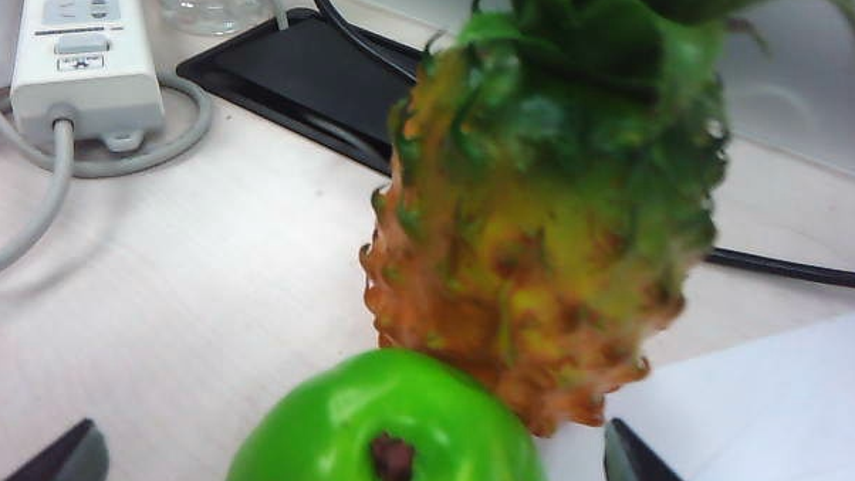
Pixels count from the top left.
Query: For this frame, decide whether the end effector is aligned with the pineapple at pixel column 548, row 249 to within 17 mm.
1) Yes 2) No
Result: 2)
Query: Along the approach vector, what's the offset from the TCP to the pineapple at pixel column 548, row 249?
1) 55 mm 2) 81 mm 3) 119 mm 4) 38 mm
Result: 1)
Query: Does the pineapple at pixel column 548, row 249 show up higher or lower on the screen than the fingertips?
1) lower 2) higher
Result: 2)
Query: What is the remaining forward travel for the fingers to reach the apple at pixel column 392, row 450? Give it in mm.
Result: 20 mm
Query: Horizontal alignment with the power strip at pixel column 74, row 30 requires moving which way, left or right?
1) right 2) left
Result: 2)
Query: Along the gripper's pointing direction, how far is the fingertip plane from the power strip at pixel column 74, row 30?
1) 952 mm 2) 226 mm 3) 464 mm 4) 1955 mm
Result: 2)
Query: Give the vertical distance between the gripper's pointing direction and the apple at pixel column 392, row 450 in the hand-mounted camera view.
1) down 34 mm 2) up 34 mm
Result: 1)
